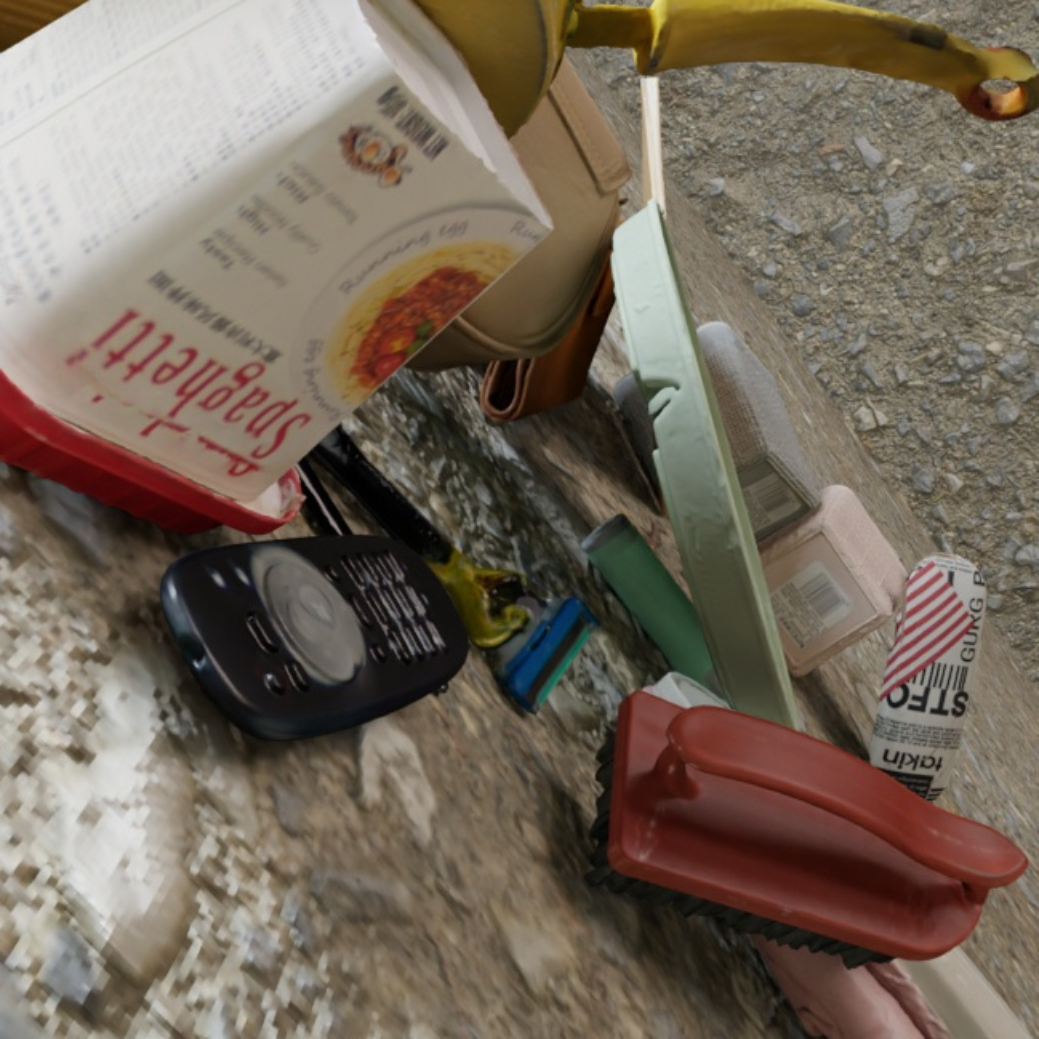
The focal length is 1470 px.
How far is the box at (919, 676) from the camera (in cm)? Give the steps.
Edges: (954, 555), (907, 786)
True size ≈ 15.2 cm
Size in pixels = √((954 − 907)² + (786 − 555)²) = 236 px
Distance from the camera = focal length × true size / size in pixels = 1470 × 15.2 / 236 = 94.7 cm
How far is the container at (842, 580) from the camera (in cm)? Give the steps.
Edges: (779, 639), (901, 561)
True size ≈ 9.4 cm
Size in pixels = √((901 − 779)² + (639 − 561)²) = 145 px
Distance from the camera = focal length × true size / size in pixels = 1470 × 9.4 / 145 = 95.3 cm
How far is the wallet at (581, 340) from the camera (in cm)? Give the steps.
Edges: (621, 210), (478, 397)
True size ≈ 11.7 cm
Size in pixels = √((621 − 478)² + (397 − 210)²) = 235 px
Distance from the camera = focal length × true size / size in pixels = 1470 × 11.7 / 235 = 73.2 cm
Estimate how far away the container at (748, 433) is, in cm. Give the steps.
Edges: (696, 326), (789, 529)
True size ≈ 14.2 cm
Size in pixels = √((789 − 696)² + (529 − 326)²) = 223 px
Distance from the camera = focal length × true size / size in pixels = 1470 × 14.2 / 223 = 93.6 cm
